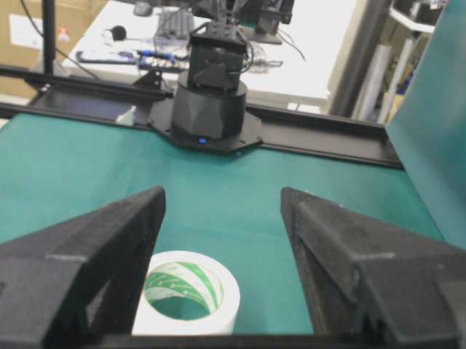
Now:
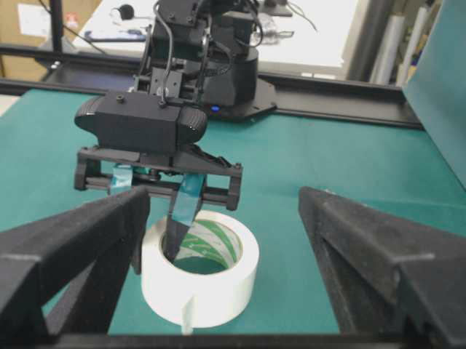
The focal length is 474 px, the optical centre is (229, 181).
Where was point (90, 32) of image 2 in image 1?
[82, 52]
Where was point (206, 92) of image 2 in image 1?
[194, 124]
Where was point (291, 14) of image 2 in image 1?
[281, 43]
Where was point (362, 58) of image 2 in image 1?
[349, 85]
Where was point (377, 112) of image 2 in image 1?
[359, 149]
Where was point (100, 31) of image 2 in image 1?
[91, 52]
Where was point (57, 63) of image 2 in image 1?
[47, 86]
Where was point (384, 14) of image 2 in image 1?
[371, 43]
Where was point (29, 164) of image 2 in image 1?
[15, 193]
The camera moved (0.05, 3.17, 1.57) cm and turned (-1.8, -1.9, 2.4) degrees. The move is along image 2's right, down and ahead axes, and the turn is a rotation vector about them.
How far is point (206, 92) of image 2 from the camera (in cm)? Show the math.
Same point in image 1: (194, 124)
Lens distortion: small
With the camera's turn undone = (194, 124) rotated by (1.8, 1.9, -2.4) degrees = (207, 110)
Shift in y = 110 - 92 = 18 px
Pixels from centre = 110 - 181 = -71 px
Depth = (focal length * move down - pixels from centre * move ahead) / shift = (474 * 3.17 - (-71) * 1.57) / 18 = (1502.58 - (-111.47)) / 18 = 1614.05 / 18 = 89.7 cm
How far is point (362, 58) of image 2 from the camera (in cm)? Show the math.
Same point in image 1: (349, 85)
Lens distortion: small
With the camera's turn undone = (349, 85) rotated by (1.8, 1.9, -2.4) degrees = (362, 63)
Shift in y = 63 - 58 = 5 px, too small to triangulate
Estimated depth: about 368.9 cm
